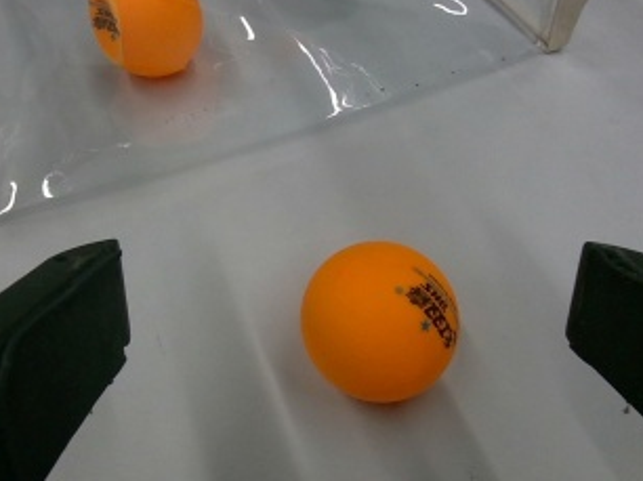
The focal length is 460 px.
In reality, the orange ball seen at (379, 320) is 3.7 cm wide.
